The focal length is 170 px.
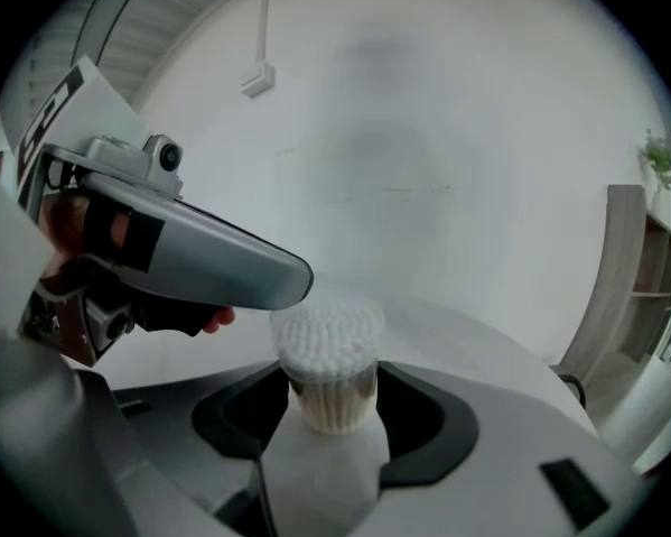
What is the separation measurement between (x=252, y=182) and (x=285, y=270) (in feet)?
1.591

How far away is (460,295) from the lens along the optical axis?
341 millimetres

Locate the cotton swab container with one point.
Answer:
(331, 362)

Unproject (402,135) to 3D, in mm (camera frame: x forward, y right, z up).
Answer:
(286, 138, 274)

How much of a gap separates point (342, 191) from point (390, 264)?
19.7cm

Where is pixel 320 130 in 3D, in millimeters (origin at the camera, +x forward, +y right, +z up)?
(332, -32, 320)

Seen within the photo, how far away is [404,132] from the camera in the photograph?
28.3 centimetres

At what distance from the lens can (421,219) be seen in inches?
12.89

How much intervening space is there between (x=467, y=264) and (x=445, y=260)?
53 mm

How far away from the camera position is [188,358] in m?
0.183

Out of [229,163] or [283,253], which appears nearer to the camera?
[283,253]

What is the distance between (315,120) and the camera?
12.87 inches

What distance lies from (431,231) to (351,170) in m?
0.215

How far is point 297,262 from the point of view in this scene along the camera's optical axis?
0.077 meters

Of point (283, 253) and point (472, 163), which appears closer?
point (283, 253)

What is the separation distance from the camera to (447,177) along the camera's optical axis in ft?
0.935

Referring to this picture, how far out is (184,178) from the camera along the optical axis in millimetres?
535

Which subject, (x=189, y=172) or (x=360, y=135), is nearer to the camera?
(x=360, y=135)
